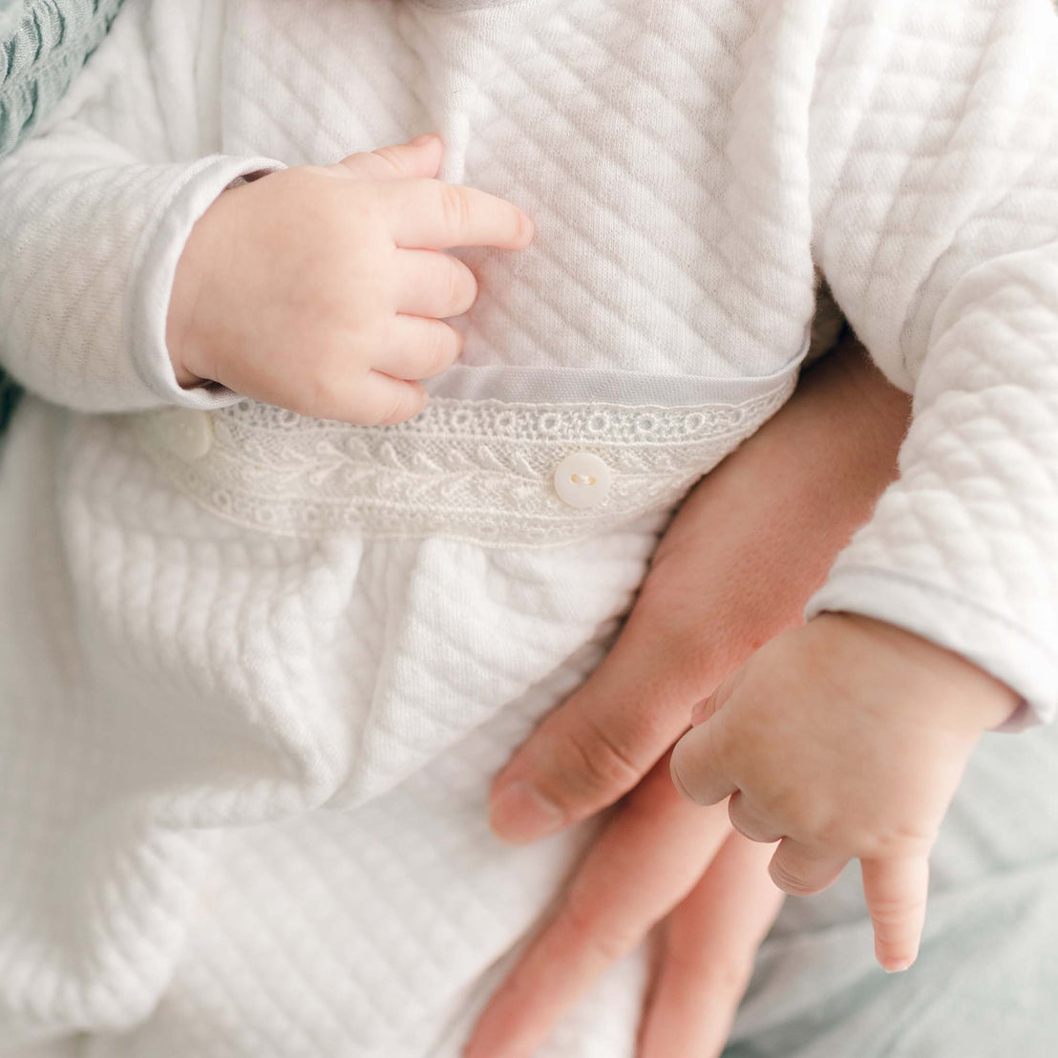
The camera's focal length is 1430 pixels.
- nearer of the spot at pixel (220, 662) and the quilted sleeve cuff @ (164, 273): the quilted sleeve cuff @ (164, 273)
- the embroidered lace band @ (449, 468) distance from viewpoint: 30.1 centimeters
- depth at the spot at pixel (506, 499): 29.9 centimeters
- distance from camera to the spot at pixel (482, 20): 28.4 centimeters
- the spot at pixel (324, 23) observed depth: 29.7 centimeters
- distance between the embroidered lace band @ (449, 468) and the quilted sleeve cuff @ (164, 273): 7.0 centimeters
